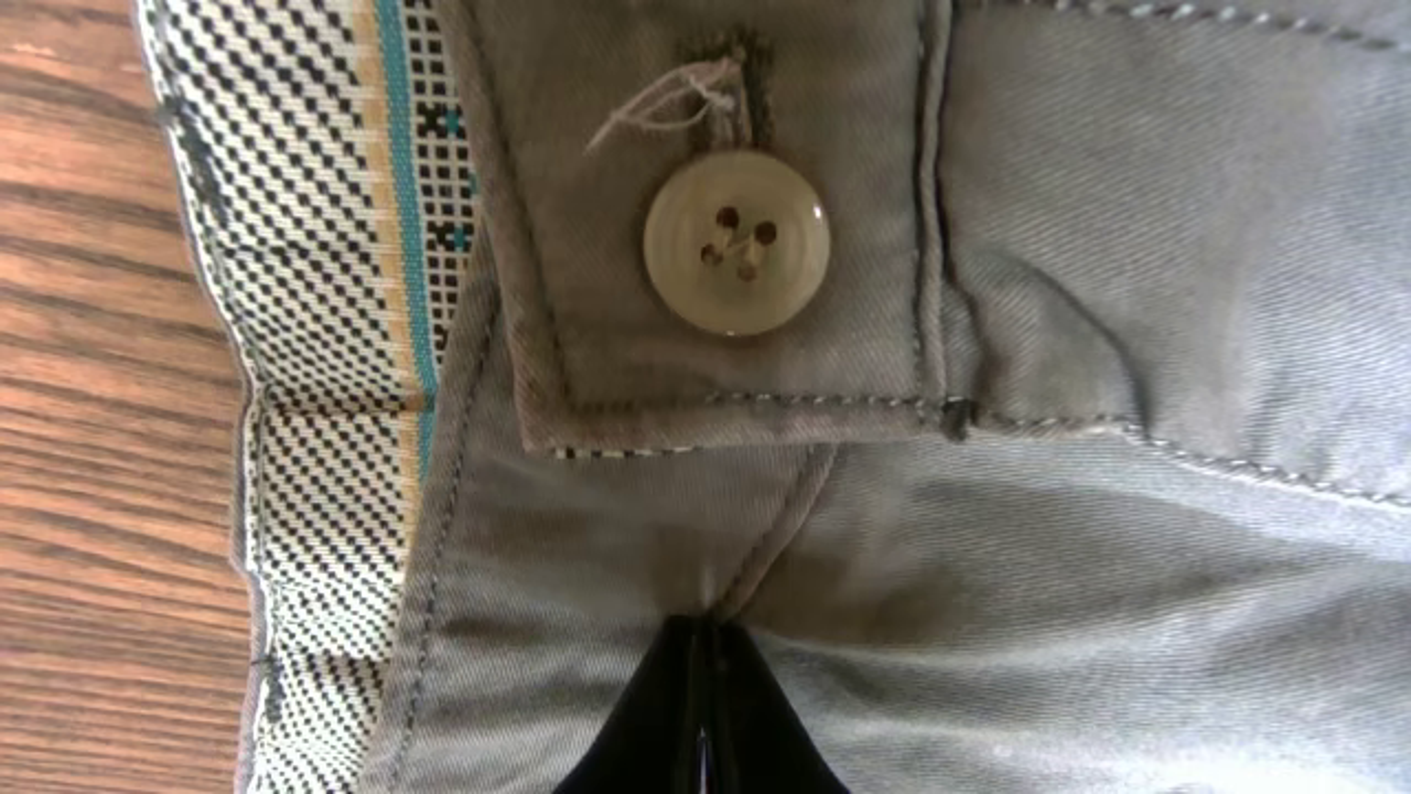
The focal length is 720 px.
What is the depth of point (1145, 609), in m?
0.091
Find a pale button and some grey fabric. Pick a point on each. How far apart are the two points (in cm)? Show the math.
Pale button: pixel (737, 223), depth ≈ 6.7 cm
Grey fabric: pixel (1070, 603), depth ≈ 9.0 cm
Gap across the image ≈ 6.0 cm
Depth gap = 9.0 − 6.7 = 2.3 cm
Straight-line distance = √(gap across the image² + depth gap²) = √(6.0² + 2.3²) = 6.4 cm
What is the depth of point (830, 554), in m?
0.089
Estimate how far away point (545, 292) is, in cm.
7.1
